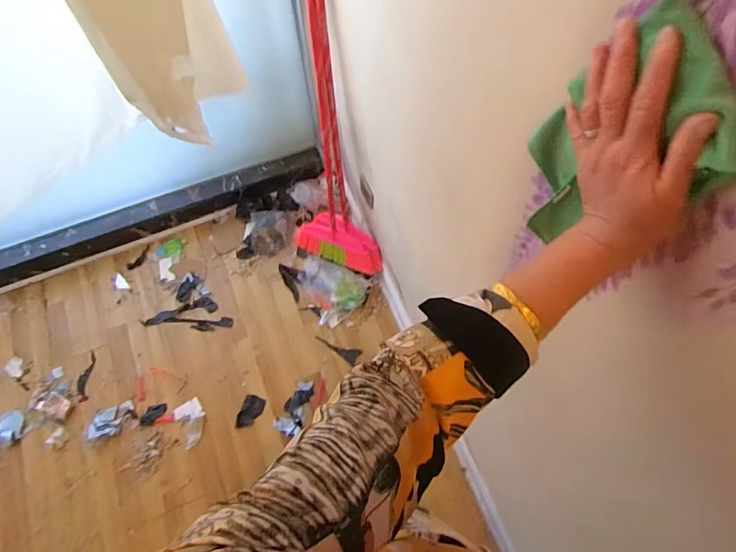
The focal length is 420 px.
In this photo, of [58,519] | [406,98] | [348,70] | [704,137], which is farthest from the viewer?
[58,519]

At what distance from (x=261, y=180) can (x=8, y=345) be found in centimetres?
94.8

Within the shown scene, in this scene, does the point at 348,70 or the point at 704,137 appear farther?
the point at 348,70

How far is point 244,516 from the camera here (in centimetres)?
22.4

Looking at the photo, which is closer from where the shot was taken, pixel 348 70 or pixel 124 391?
pixel 348 70

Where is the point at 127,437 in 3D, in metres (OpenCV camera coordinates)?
(-0.745, 0.501, 1.294)

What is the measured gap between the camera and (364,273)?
1.467 m

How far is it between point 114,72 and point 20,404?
3.646 feet

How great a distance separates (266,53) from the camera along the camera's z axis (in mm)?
1229

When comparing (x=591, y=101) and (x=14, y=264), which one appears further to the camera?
(x=14, y=264)

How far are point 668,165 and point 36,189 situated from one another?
126.4cm

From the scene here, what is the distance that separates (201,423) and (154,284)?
1.660 feet

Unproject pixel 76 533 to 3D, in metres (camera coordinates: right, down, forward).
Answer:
(-0.830, 0.732, 1.188)

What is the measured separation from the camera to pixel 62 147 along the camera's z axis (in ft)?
3.382

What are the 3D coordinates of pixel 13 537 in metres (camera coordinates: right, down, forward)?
(-0.953, 0.704, 1.121)

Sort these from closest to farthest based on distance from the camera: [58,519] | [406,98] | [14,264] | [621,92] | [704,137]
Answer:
1. [704,137]
2. [621,92]
3. [406,98]
4. [58,519]
5. [14,264]

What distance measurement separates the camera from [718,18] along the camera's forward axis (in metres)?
0.253

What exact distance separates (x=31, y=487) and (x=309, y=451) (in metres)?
1.377

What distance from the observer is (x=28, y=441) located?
1224 millimetres

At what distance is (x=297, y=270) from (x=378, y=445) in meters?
1.250

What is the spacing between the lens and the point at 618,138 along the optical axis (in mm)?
314

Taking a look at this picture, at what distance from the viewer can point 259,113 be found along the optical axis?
4.593 feet

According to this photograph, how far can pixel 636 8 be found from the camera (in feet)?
0.982
